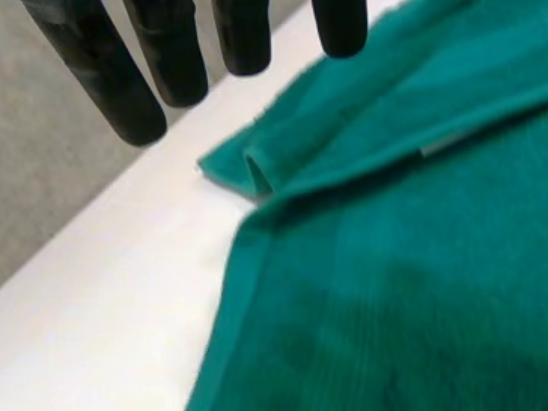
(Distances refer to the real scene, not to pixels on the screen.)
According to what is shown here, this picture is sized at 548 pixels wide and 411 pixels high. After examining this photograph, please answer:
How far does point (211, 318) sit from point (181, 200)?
0.16 m

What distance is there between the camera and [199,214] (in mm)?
510

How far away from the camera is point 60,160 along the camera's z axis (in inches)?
24.03

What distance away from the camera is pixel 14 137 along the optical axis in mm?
588

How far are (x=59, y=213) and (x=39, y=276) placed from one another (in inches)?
2.87

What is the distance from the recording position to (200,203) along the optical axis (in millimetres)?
520

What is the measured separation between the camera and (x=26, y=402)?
0.44 meters

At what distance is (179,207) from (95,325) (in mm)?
126

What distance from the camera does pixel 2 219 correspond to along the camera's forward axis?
59.3 centimetres

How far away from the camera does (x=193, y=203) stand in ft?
1.73

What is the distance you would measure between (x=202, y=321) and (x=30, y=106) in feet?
1.00

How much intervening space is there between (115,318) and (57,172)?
20.7 centimetres

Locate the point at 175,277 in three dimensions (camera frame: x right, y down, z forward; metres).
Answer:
(-0.074, 0.056, 0.463)

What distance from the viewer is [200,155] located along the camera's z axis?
58.3cm

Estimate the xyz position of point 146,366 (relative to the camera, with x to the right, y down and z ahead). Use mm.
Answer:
(-85, 109, 403)

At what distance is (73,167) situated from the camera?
616mm

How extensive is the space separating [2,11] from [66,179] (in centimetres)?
15.5

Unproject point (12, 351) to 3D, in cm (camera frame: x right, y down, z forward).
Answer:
(-21.1, 12.0, 50.1)
